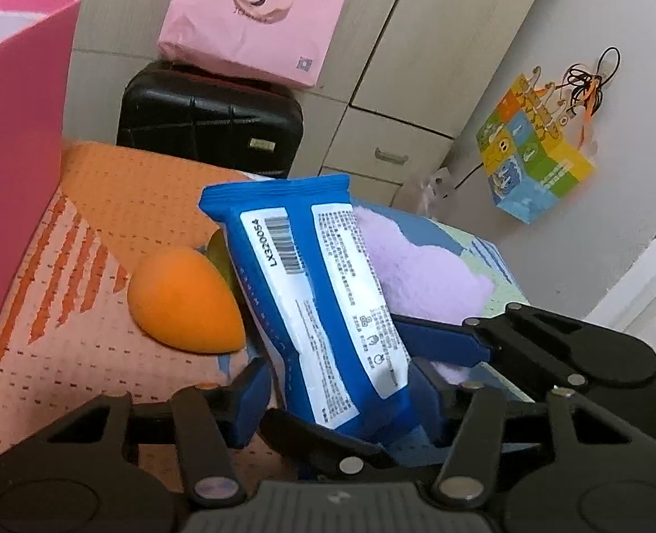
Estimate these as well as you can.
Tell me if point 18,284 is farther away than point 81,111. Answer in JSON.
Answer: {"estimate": false}
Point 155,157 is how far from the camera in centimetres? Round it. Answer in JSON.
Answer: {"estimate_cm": 26}
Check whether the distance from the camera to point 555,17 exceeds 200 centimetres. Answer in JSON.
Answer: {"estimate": false}
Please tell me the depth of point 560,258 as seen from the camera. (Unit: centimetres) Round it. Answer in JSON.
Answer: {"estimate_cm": 74}
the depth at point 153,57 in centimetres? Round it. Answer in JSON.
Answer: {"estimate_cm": 78}
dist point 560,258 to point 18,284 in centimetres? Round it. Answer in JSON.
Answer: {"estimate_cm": 84}
